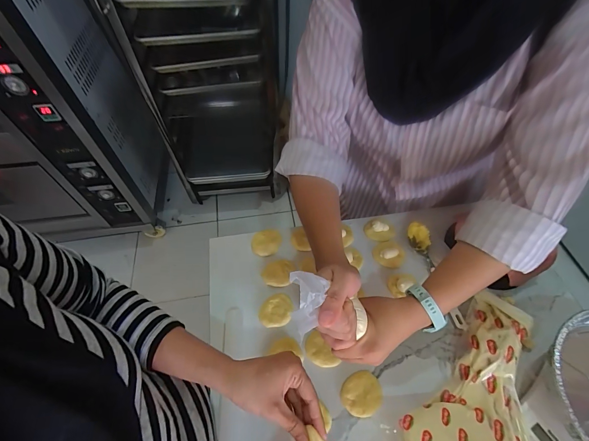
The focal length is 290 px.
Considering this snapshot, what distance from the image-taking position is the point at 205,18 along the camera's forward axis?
2.711ft

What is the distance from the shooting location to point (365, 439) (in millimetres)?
372

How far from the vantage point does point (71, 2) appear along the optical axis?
77.2 cm

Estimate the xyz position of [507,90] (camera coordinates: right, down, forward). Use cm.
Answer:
(27.2, -16.6, 36.7)

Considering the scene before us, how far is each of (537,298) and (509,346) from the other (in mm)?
143

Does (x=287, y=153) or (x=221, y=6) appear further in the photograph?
(x=221, y=6)

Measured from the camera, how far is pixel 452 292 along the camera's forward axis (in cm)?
34.2

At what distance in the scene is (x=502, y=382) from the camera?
15.05 inches

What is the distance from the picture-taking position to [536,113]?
34.4 cm

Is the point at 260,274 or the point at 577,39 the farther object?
the point at 260,274

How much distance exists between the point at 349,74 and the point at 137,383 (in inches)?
17.94

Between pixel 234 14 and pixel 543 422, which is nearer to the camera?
pixel 543 422

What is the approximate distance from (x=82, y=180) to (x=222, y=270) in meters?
0.869

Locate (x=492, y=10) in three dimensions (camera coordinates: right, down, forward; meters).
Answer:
(0.222, -0.235, 0.322)

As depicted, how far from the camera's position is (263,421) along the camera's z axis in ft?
1.255

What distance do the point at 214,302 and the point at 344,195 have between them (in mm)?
359

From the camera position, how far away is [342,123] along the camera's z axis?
0.461m

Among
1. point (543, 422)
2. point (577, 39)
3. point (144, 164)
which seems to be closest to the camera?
point (577, 39)

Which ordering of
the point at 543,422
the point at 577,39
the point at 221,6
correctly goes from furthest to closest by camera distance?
1. the point at 221,6
2. the point at 543,422
3. the point at 577,39

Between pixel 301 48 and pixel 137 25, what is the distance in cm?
66.6

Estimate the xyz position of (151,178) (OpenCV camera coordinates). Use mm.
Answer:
(-633, -185, 1277)

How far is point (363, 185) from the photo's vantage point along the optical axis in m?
0.606

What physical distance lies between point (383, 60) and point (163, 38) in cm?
76.7
